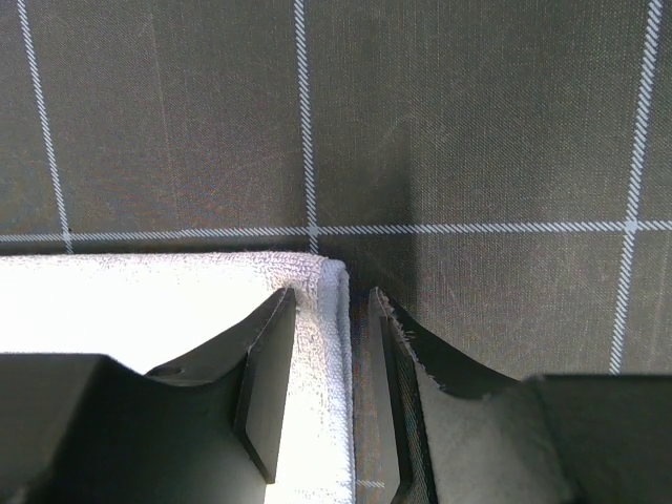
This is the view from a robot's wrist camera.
The arm's lateral step to align the jaws with the towel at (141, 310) is 77 millimeters to the left.
Along where the gripper points, the separation between its tips and the towel is 6 millimeters.
